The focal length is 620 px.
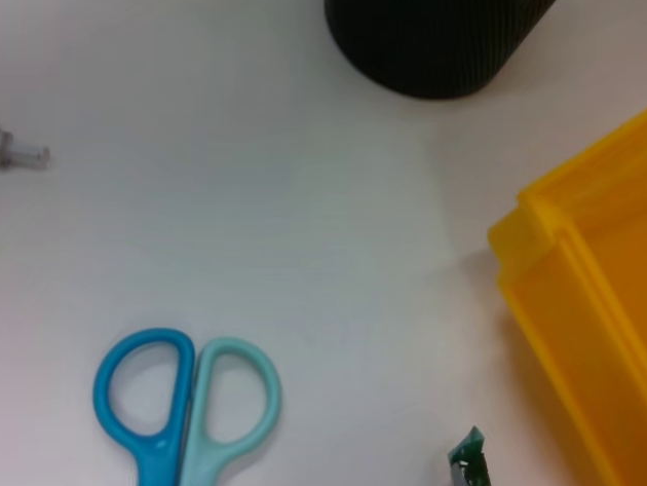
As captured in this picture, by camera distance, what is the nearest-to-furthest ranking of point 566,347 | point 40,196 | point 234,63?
point 566,347 < point 40,196 < point 234,63

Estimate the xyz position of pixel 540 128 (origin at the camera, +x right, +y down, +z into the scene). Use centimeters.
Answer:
(8.7, -4.6, 25.1)

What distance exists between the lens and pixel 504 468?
0.20 metres

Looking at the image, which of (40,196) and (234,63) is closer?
(40,196)

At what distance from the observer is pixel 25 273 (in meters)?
0.19

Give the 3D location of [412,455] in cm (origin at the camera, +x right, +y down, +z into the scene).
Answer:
(2.8, 6.7, 19.6)

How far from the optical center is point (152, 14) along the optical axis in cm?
22.9

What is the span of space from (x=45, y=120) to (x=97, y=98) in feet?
0.06

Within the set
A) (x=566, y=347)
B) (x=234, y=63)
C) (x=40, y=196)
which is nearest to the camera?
(x=566, y=347)

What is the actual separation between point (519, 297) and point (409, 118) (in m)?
0.09

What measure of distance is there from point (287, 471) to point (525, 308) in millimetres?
85

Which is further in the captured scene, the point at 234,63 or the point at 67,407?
the point at 234,63

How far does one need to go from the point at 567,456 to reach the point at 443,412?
4.5 cm

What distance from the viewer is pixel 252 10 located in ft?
0.79

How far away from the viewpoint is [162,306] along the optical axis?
7.64 inches

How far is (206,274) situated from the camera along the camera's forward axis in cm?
20.1

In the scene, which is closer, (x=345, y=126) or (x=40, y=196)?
(x=40, y=196)

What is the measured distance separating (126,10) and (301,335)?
5.23 inches

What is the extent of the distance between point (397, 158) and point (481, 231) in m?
0.04

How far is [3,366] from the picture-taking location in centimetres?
17.9

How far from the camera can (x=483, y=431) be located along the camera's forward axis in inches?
8.00

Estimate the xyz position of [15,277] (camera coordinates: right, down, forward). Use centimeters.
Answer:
(-9.1, 1.0, 18.8)

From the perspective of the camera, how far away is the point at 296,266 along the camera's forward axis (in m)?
0.21
